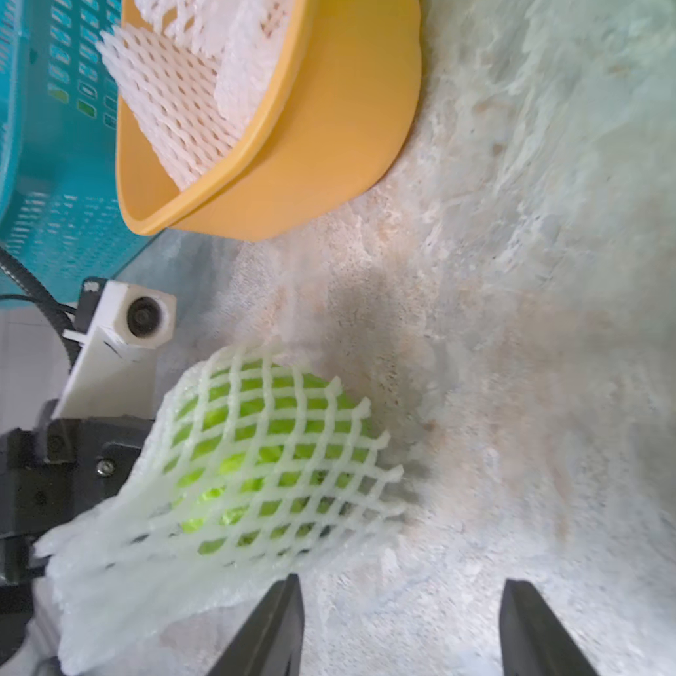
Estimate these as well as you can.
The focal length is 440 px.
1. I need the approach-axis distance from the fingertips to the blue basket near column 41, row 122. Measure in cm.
18.0
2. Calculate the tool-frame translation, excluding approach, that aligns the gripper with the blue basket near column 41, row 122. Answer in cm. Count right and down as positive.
-18.1, -8.5
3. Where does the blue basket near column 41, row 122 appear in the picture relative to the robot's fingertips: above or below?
above
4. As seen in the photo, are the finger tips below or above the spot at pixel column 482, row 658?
above
